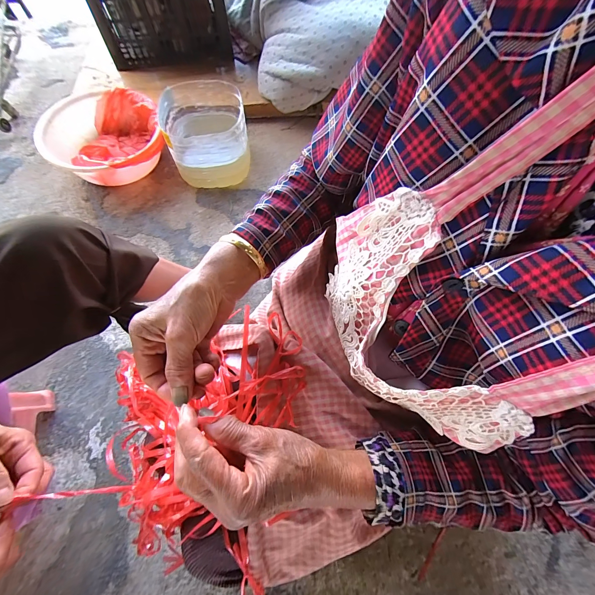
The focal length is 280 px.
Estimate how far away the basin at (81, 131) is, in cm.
93.1
